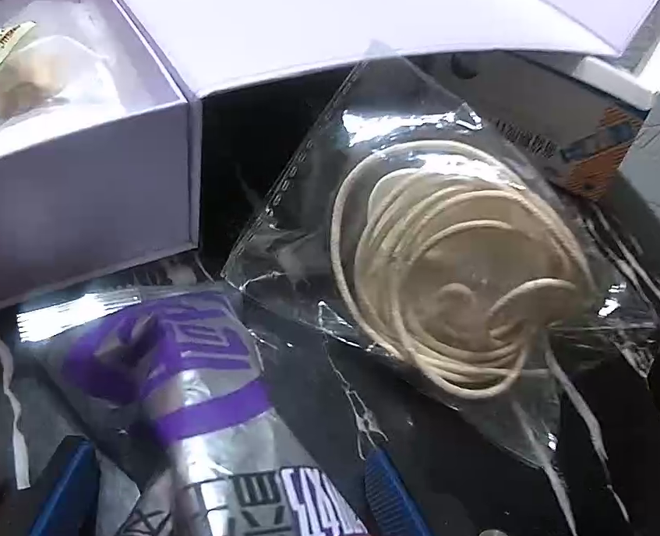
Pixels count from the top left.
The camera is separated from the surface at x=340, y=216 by 12.9 cm.
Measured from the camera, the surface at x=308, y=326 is 14.9 cm away.
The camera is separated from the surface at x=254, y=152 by 19.9 cm.
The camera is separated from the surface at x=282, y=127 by 21.5 cm.
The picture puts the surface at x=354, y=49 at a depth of 13.7 cm.
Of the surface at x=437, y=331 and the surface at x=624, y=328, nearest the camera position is the surface at x=437, y=331.
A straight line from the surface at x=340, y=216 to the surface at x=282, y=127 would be 10.2 cm long.
